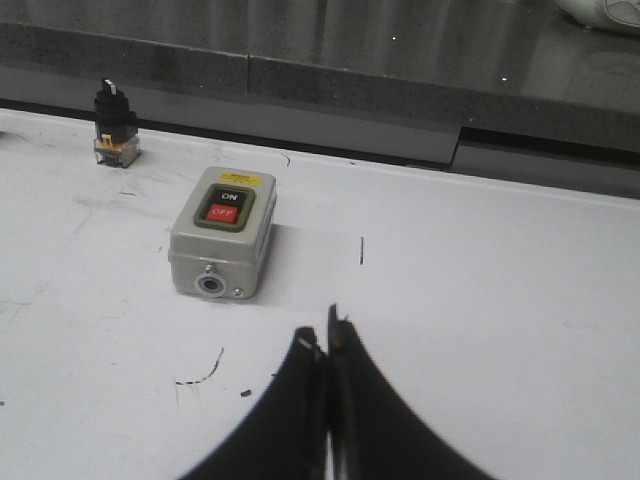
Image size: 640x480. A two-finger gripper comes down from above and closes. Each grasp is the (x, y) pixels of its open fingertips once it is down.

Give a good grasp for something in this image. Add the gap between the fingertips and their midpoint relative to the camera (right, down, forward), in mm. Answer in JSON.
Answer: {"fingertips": [[172, 222], [285, 235]], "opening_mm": 83, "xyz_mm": [-69, 0, 357]}

